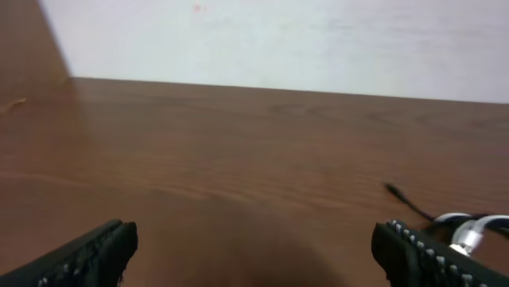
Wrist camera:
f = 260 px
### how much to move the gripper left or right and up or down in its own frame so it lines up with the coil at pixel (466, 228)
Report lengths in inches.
Right by 8.9 inches, then down by 5.1 inches.

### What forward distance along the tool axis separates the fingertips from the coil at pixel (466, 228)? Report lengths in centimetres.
13.5 centimetres.

